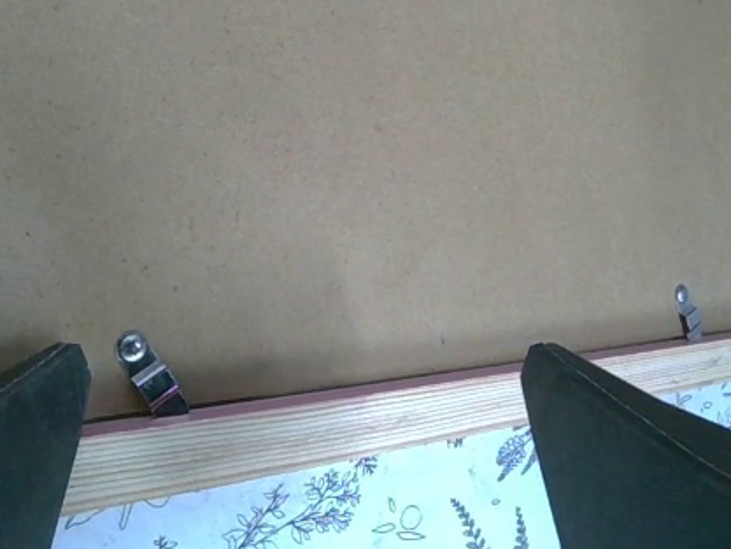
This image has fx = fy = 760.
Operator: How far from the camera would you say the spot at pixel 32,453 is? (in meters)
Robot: ~0.117 meters
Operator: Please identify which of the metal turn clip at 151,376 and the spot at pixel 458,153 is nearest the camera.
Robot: the metal turn clip at 151,376
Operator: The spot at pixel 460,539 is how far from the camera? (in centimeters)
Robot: ~23.0 centimeters
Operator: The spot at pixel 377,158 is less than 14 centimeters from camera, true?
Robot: no
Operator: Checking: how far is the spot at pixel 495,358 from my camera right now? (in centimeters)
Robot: ~22.5 centimeters
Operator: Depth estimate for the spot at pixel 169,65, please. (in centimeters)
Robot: ~16.8 centimeters
